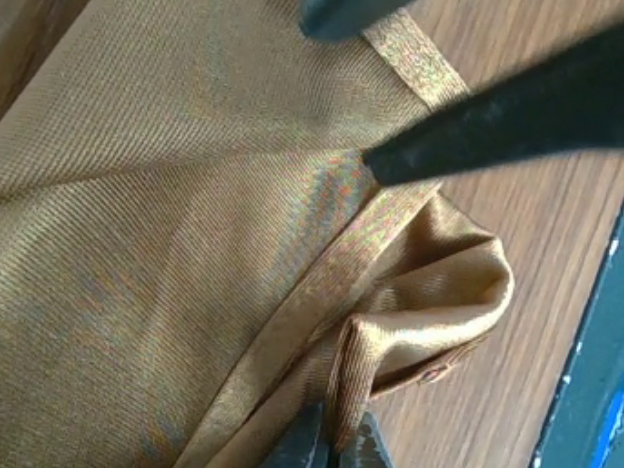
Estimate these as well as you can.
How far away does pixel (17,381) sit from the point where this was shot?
0.101 meters
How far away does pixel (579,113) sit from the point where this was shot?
0.063 meters
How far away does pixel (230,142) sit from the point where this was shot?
0.119 meters
